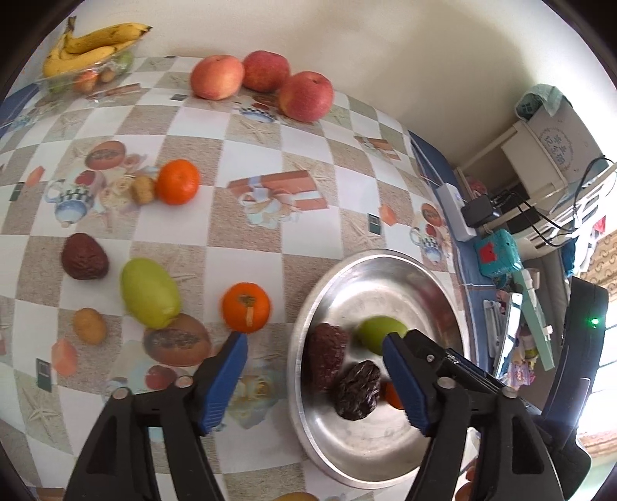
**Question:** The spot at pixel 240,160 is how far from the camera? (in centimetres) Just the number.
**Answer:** 21.1

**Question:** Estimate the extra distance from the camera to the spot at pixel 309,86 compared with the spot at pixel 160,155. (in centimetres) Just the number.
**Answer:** 5.8

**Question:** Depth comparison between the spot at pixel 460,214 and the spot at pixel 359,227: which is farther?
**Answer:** spot at pixel 460,214

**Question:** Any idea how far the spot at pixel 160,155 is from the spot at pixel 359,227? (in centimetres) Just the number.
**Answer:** 22.5

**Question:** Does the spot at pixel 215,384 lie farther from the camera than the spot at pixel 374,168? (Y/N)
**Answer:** N

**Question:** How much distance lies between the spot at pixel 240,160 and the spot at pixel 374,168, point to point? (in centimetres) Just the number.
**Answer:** 18.4

